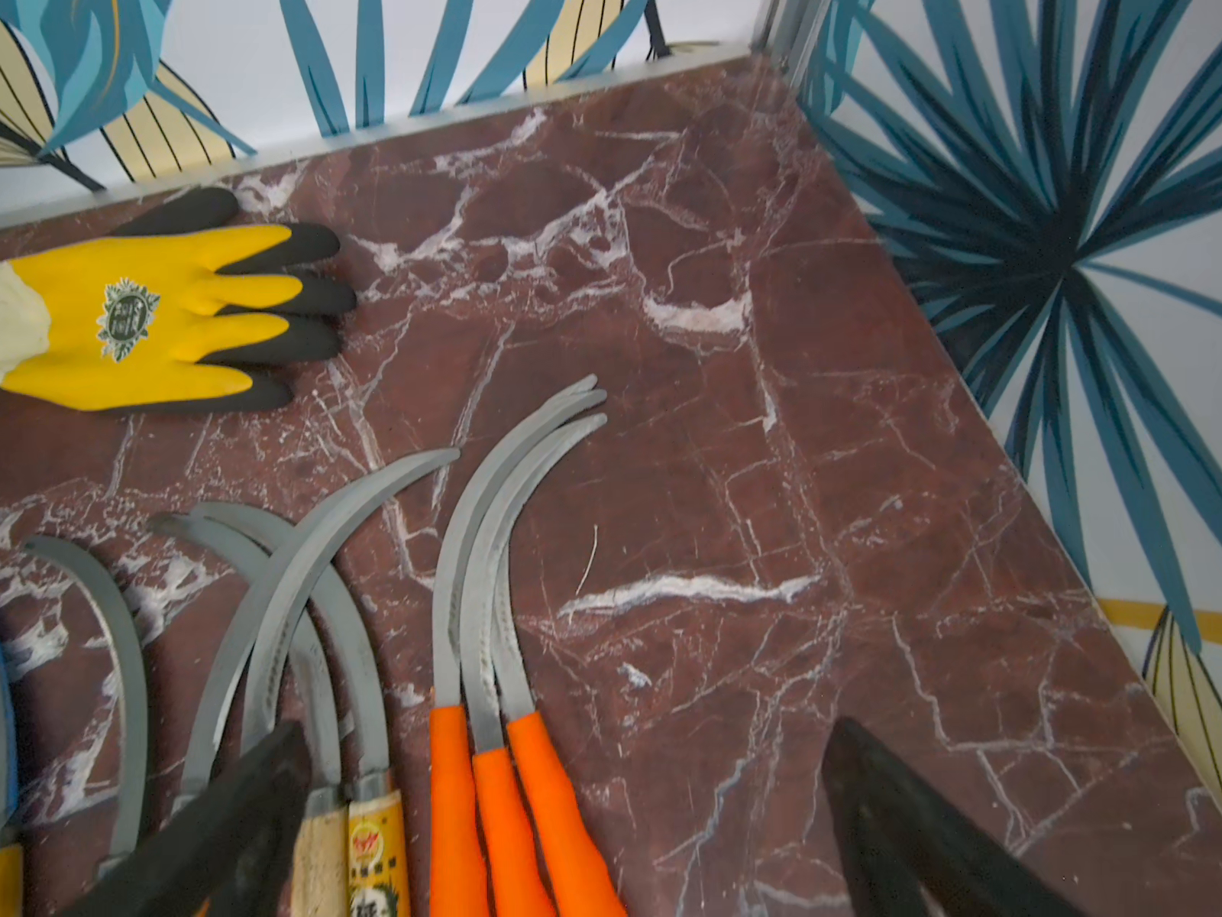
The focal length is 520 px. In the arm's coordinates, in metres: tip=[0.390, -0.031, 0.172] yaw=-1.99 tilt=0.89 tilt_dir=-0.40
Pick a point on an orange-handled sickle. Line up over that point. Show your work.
Orange-handled sickle: at (456, 883)
Spot straight below the gripper: (572, 718)
Offset right in the image ≈ -0.045 m
Offset up in the image ≈ -0.055 m
Image right, in the arm's axes = (cos(yaw), sin(yaw)) = (cos(-1.99), sin(-1.99)) = (-0.407, -0.913)
Image up, in the arm's axes = (-sin(yaw), cos(yaw)) = (0.913, -0.407)
Move = offset right × image right + offset up × image up = -0.045 × (-0.407, -0.913) + (-0.055) × (0.913, -0.407) = (-0.032, 0.063) m
Goal = tip + move = (0.390, -0.031) + (-0.032, 0.063) = (0.358, 0.032) m
Length of the move = √((-0.032)² + 0.063²) = 0.071 m
Lined up before the move (within 0.02 m)? 0.071 ≥ 0.02, so no
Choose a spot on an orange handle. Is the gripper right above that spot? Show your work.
Orange handle: at (583, 889)
Spot straight below the gripper: (572, 718)
Offset right in the image ≈ 0.006 m
Offset up in the image ≈ -0.057 m
Image right, in the arm's axes = (cos(yaw), sin(yaw)) = (cos(-1.99), sin(-1.99)) = (-0.407, -0.913)
Image up, in the arm's axes = (-sin(yaw), cos(yaw)) = (0.913, -0.407)
Move = offset right × image right + offset up × image up = 0.006 × (-0.407, -0.913) + (-0.057) × (0.913, -0.407) = (-0.054, 0.018) m
Goal = tip + move = (0.390, -0.031) + (-0.054, 0.018) = (0.336, -0.013) m
Length of the move = √((-0.054)² + 0.018²) = 0.057 m
Lined up (within 0.02 m)? 0.057 ≥ 0.02, so no
